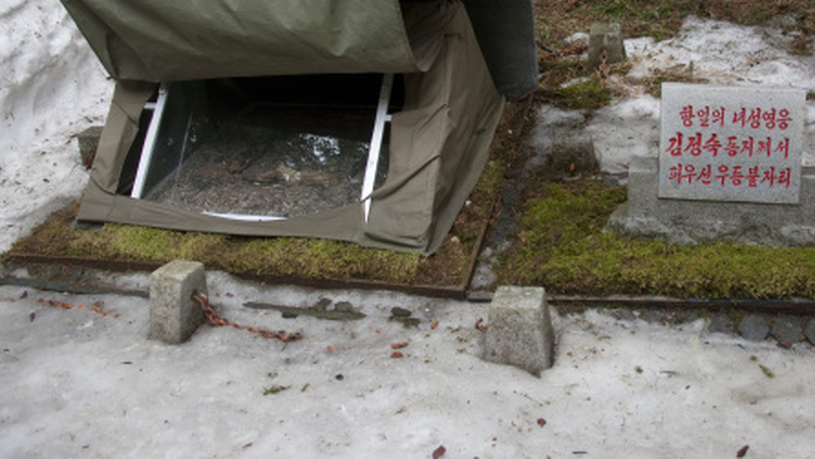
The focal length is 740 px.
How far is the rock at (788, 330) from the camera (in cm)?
409.0
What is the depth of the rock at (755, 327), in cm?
412.5
